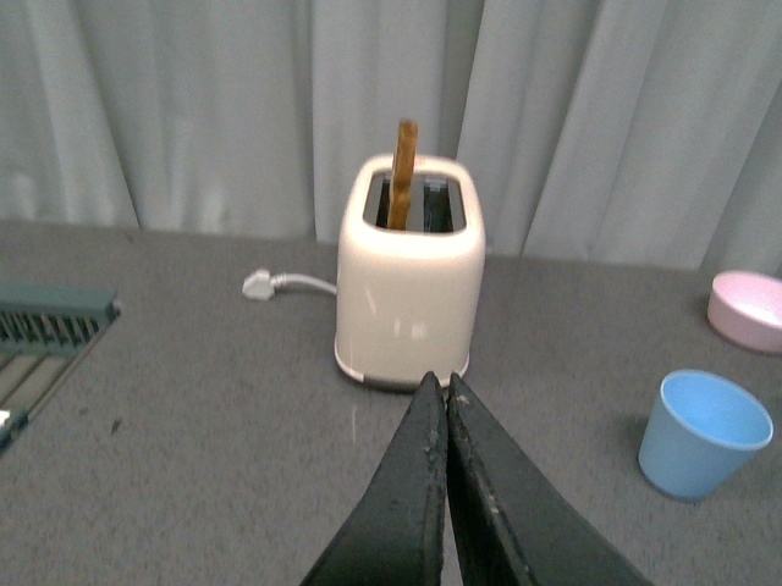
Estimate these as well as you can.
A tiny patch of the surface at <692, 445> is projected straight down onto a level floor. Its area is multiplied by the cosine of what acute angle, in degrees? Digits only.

80

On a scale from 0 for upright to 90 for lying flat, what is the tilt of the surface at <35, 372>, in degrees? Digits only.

81

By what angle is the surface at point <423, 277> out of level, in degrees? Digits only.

84

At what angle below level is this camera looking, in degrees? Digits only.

34

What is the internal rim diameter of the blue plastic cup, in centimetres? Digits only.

7.0

